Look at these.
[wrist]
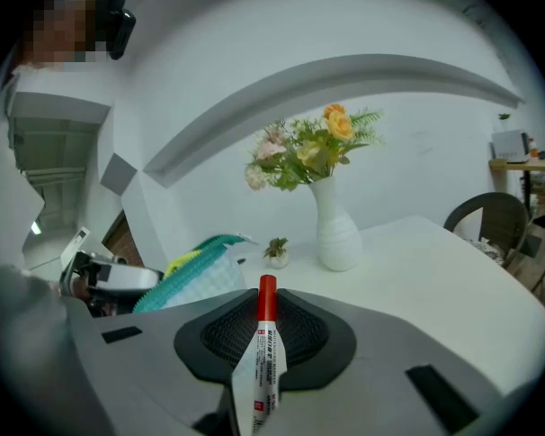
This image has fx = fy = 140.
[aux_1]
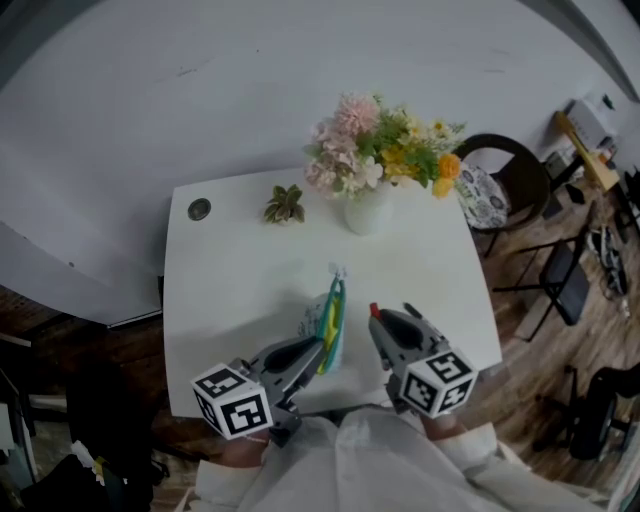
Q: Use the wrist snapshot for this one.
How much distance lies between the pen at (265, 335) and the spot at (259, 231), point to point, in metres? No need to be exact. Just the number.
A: 0.64
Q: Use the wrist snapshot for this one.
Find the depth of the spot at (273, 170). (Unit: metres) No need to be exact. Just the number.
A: 0.26
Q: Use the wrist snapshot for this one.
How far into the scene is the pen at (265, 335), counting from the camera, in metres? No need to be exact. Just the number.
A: 0.08
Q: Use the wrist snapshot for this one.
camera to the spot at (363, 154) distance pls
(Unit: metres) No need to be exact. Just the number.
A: 0.55
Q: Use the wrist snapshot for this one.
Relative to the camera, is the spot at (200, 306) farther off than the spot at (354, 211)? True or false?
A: False
